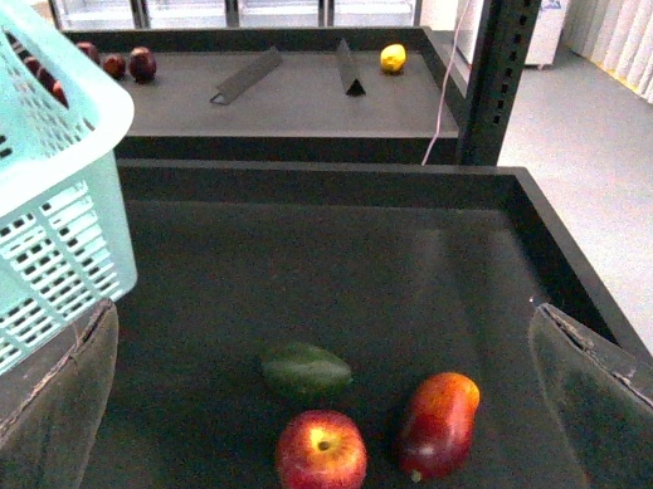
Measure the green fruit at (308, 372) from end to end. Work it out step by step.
Real size ≈ 9.2 cm
Edges: (263, 372), (350, 372)
Size in the image = 350 - 263 = 87 px
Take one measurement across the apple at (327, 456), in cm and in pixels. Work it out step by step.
Real size ≈ 8.0 cm
Edges: (276, 456), (366, 456)
Size in the image = 366 - 276 = 90 px
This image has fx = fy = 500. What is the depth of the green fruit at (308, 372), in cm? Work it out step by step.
Depth = focal length * real size / size in the image = 500 * 9.2 / 87 = 52.9 cm
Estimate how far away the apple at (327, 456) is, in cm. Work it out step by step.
Depth = focal length * real size / size in the image = 500 * 8.0 / 90 = 44.4 cm
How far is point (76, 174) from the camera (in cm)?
27.4
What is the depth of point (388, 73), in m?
1.348
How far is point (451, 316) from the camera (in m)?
0.638
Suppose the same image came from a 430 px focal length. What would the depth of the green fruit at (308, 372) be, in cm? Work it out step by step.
Depth = focal length * real size / size in the image = 430 * 9.2 / 87 = 45.5 cm
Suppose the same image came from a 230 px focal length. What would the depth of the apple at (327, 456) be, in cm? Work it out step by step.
Depth = focal length * real size / size in the image = 230 * 8.0 / 90 = 20.4 cm
